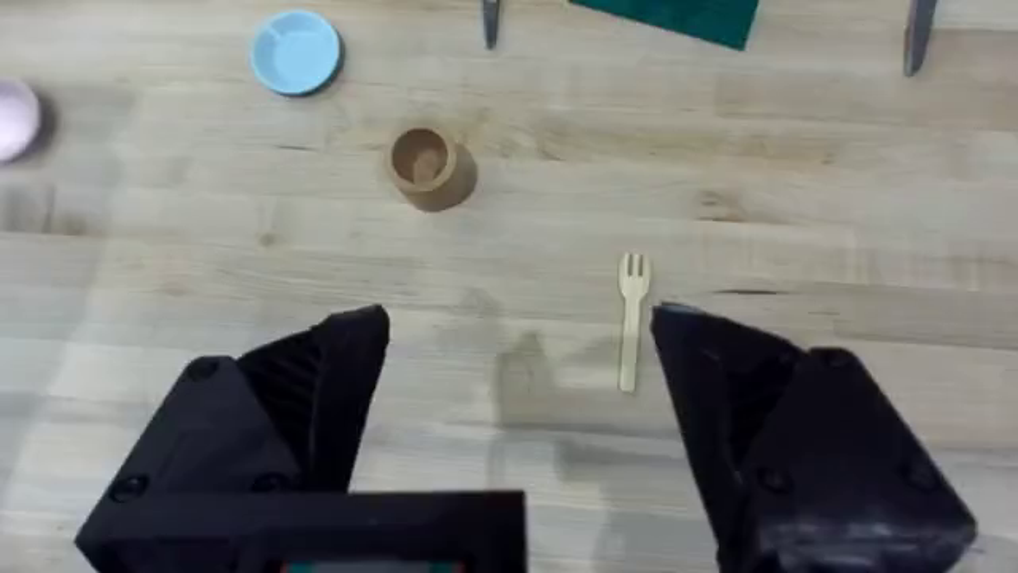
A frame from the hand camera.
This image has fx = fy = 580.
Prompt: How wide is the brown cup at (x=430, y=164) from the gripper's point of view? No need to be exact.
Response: 3 inches.

